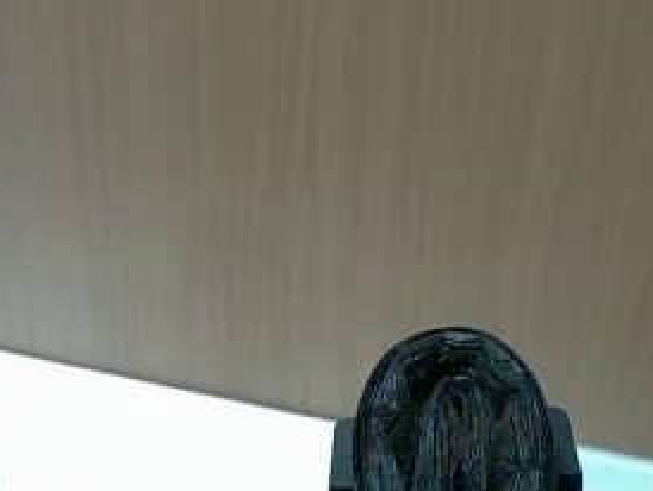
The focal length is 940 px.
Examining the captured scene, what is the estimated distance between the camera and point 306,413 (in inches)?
22.36

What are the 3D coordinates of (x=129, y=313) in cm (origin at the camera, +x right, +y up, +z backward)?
(-11.3, -3.8, -57.1)

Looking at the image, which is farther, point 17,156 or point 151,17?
point 17,156

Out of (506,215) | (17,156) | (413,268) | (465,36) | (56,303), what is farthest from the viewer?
(56,303)

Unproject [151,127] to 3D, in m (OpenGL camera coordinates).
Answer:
(-0.092, 0.063, -0.507)

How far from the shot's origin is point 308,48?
18.07 inches

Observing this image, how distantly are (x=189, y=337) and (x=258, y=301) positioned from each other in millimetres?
54

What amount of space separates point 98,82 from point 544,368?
0.925 ft

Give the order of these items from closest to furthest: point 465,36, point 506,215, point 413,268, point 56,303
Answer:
point 465,36, point 506,215, point 413,268, point 56,303

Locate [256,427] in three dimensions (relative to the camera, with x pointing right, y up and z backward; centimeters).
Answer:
(-3.9, -10.3, -55.5)

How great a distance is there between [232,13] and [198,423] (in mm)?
237

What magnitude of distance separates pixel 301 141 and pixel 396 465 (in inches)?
13.91

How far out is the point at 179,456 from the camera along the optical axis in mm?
535

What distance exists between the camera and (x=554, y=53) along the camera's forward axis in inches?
16.65

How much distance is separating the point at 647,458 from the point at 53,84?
0.381 meters

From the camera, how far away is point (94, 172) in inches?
20.90

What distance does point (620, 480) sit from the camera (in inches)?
14.15

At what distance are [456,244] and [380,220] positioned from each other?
4.2cm

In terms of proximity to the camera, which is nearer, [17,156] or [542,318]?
[542,318]

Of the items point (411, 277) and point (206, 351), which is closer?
point (411, 277)

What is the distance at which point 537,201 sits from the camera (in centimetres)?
46.2

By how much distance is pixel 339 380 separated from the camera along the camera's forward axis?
1.806ft

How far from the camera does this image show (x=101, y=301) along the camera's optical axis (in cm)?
57.3
